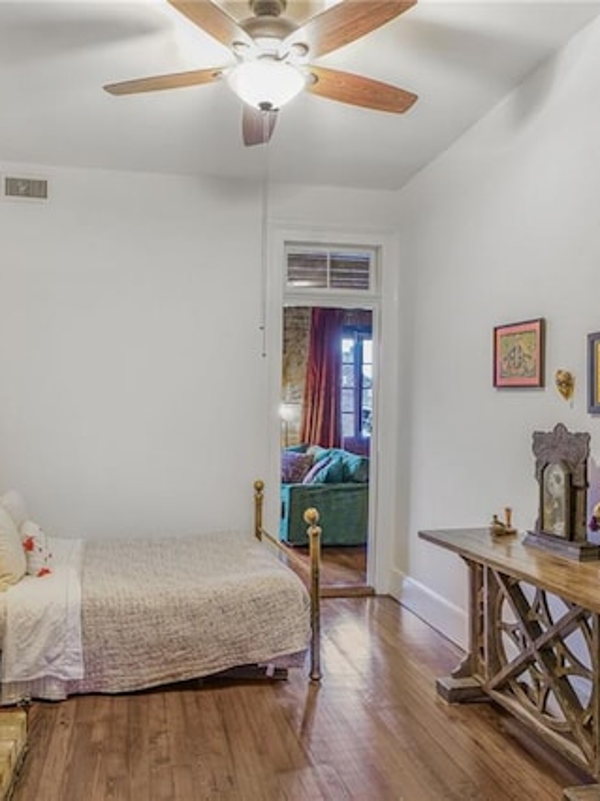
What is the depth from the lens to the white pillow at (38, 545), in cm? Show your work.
Opposite edges: (29, 520), (39, 577)
Actual size parallel to the image plane ≈ 30.6 cm
Apparent size = √((39 − 29)² + (577 − 520)²) = 58 px
Focal length ≈ 670 px
Distance from the camera = focal length × actual size / apparent size = 670 × 30.6 / 58 = 353.5 cm
